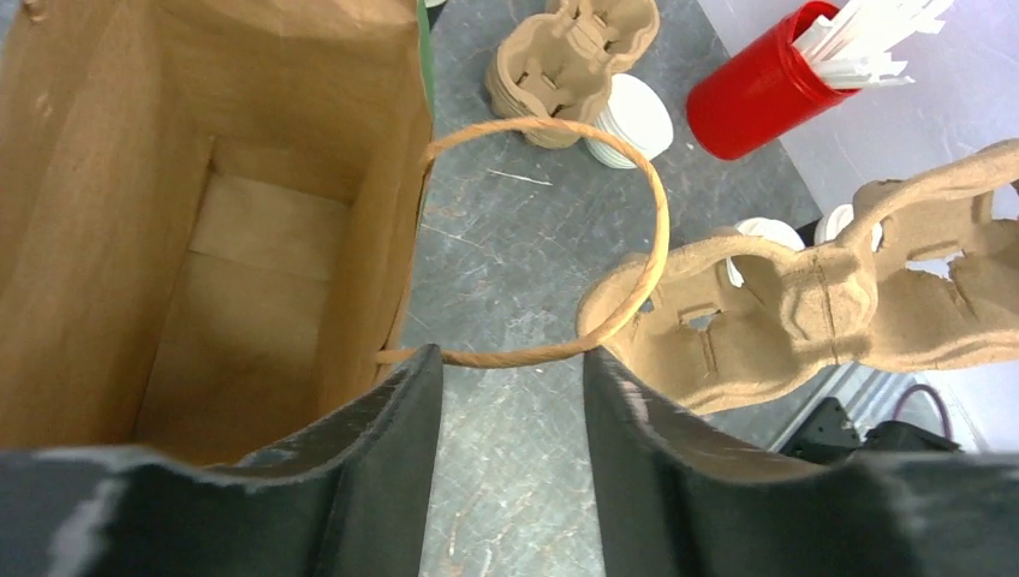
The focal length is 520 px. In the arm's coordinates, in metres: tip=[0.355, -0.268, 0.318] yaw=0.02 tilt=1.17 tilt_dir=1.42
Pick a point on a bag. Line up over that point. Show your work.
Bag: at (218, 123)
Going straight down, the gripper lands at: (375, 399)
Offset right in the image ≈ -0.121 m
Offset up in the image ≈ 0.166 m
Image right, in the arm's axes = (cos(yaw), sin(yaw)) = (cos(0.02), sin(0.02)) = (1.000, 0.020)
Image up, in the arm's axes = (-sin(yaw), cos(yaw)) = (-0.020, 1.000)
Move = offset right * image right + offset up * image up = -0.121 * (1.000, 0.020) + 0.166 * (-0.020, 1.000) = (-0.124, 0.164) m
Target = tip + move = (0.355, -0.268) + (-0.124, 0.164) = (0.231, -0.104) m
Length of the move = sqrt((-0.124)^2 + 0.164^2) = 0.206 m
Already lined up (within 0.02 m)? 0.206 >= 0.02, so no
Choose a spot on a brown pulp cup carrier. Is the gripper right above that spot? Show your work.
Brown pulp cup carrier: at (582, 42)
Going straight down, the gripper lands at: (375, 399)
Offset right in the image ≈ 0.158 m
Offset up in the image ≈ 0.325 m
Image right, in the arm's axes = (cos(yaw), sin(yaw)) = (cos(0.02), sin(0.02)) = (1.000, 0.020)
Image up, in the arm's axes = (-sin(yaw), cos(yaw)) = (-0.020, 1.000)
Move = offset right * image right + offset up * image up = 0.158 * (1.000, 0.020) + 0.325 * (-0.020, 1.000) = (0.151, 0.328) m
Target = tip + move = (0.355, -0.268) + (0.151, 0.328) = (0.506, 0.060) m
Length of the move = sqrt(0.151^2 + 0.328^2) = 0.361 m
Lined up (within 0.02 m)? 0.361 >= 0.02, so no
